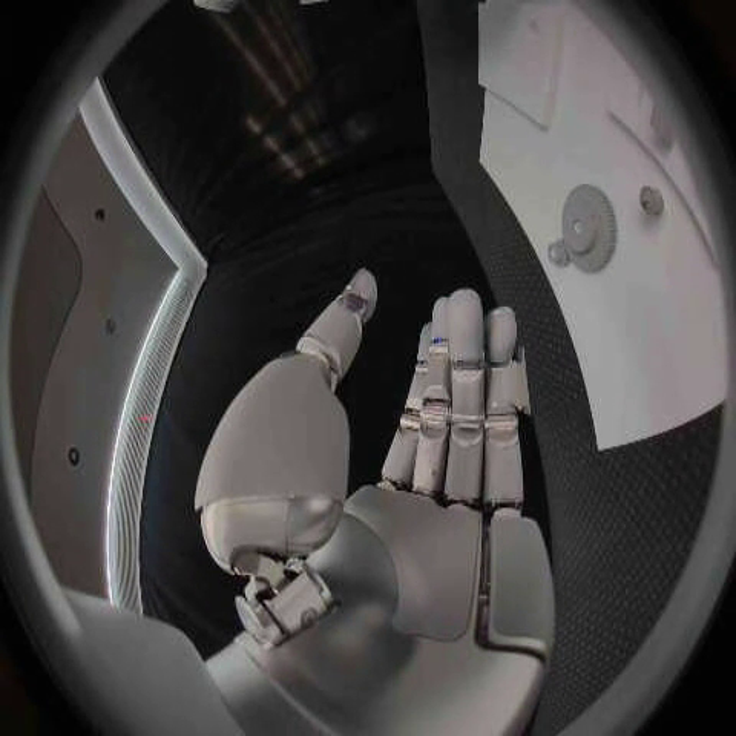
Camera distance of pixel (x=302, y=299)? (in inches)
The camera is 41.3 inches from pixel (x=302, y=299).
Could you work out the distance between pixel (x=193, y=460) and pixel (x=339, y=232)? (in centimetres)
I'd say 141.5 centimetres.
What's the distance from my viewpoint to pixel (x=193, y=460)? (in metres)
Approximately 0.954 metres.
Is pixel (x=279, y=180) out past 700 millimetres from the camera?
yes
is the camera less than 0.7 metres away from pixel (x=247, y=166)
no
